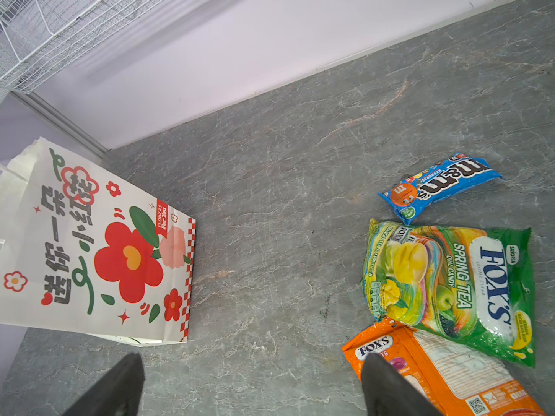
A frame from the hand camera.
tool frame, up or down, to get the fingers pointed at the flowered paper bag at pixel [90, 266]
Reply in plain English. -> It's down in the gripper's frame.
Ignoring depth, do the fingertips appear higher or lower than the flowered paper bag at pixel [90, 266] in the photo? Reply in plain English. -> In the photo, the fingertips appear lower than the flowered paper bag at pixel [90, 266].
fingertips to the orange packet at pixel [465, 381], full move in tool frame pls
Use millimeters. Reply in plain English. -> You'd move 193 mm right, 135 mm down and 80 mm forward.
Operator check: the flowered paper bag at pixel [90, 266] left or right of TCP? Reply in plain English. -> The answer is left.
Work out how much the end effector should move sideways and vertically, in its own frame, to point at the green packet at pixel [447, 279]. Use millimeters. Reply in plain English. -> The sideways and vertical offset from the gripper's axis to the green packet at pixel [447, 279] is 200 mm right and 79 mm down.
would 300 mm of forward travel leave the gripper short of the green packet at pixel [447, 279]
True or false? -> false
